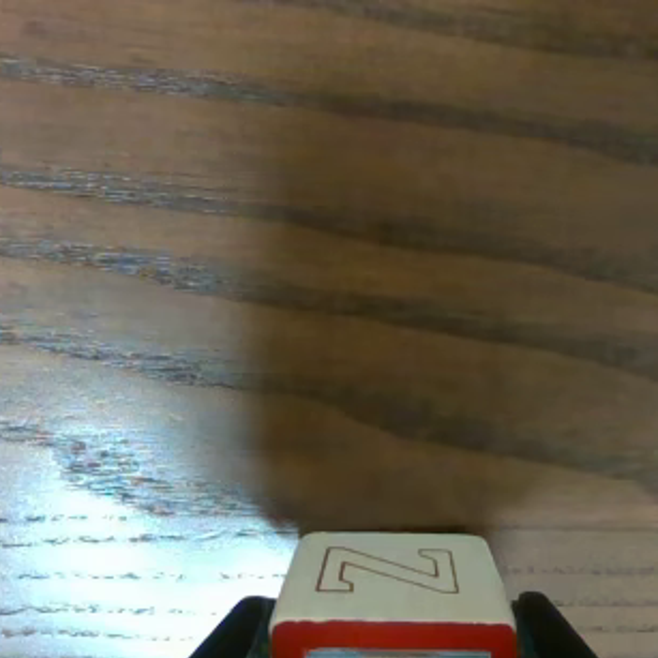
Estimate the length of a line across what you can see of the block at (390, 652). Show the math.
Actual span: about 2.8 cm
Edges: (273, 652), (515, 652)
Apparent span = 515 - 273 = 242 px
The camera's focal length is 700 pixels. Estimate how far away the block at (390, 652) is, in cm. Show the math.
Depth = focal length * actual span / apparent span = 700 * 2.8 / 242 = 8.1 cm
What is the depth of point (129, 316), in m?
0.10
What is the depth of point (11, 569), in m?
0.11
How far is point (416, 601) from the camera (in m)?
0.09
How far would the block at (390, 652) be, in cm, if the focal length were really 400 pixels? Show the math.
Depth = focal length * actual span / apparent span = 400 * 2.8 / 242 = 4.6 cm
